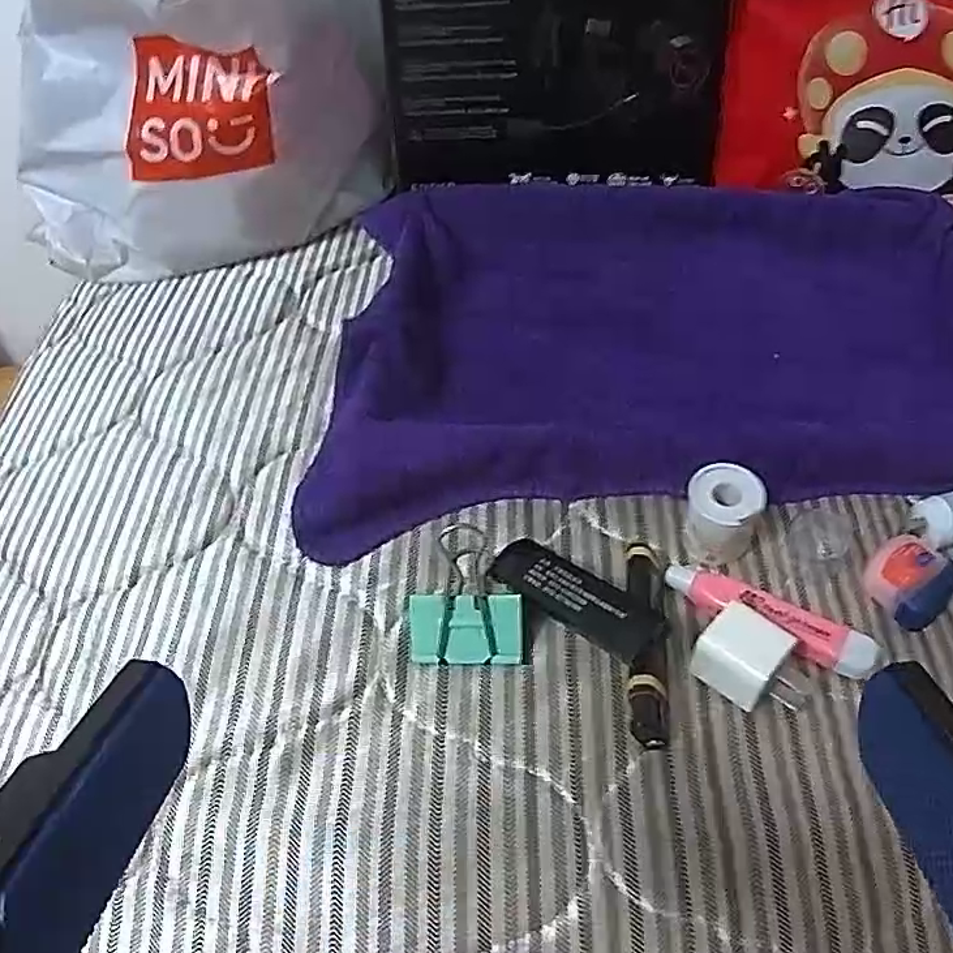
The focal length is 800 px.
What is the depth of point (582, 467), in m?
0.33
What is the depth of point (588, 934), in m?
0.22
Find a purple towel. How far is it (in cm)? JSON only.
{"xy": [550, 342], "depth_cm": 41.2}
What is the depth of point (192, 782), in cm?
25.3
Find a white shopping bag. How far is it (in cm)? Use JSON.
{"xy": [196, 107], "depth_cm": 37.9}
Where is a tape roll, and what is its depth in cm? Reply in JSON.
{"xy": [724, 501], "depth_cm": 31.5}
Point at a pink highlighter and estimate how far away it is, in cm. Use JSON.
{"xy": [840, 648], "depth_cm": 27.6}
